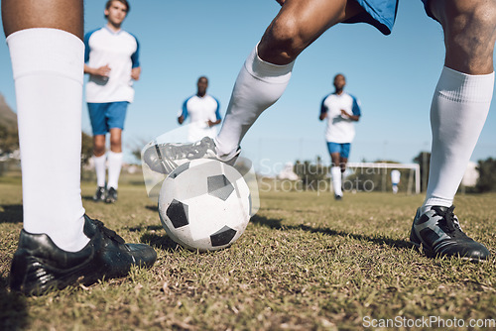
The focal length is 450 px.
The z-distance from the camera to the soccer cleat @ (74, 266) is 0.772 m.
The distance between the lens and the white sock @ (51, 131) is 0.734 m.
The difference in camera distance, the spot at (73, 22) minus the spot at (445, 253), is -0.206 m.
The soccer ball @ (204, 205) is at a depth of 1.008 m.
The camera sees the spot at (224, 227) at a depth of 1.011 m.
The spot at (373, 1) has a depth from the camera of 0.975 m.
